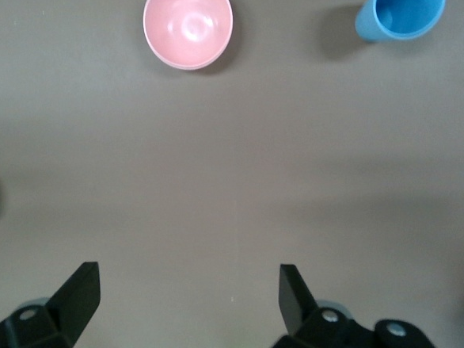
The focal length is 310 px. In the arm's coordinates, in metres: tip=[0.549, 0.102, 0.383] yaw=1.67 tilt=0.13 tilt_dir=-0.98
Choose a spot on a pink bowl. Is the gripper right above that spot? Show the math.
Pink bowl: at (188, 18)
Going straight down, the gripper lands at: (229, 153)
Offset right in the image ≈ -0.063 m
Offset up in the image ≈ 0.223 m
Image right, in the arm's axes = (cos(yaw), sin(yaw)) = (cos(1.67), sin(1.67)) = (-0.099, 0.995)
Image up, in the arm's axes = (-sin(yaw), cos(yaw)) = (-0.995, -0.099)
Move = offset right × image right + offset up × image up = -0.063 × (-0.099, 0.995) + 0.223 × (-0.995, -0.099) = (-0.216, -0.085) m
New position = tip + move = (0.549, 0.102) + (-0.216, -0.085) = (0.333, 0.017) m
Distance to move = √((-0.216)² + (-0.085)²) = 0.232 m
Lined up (within 0.02 m)? 0.232 ≥ 0.02, so no
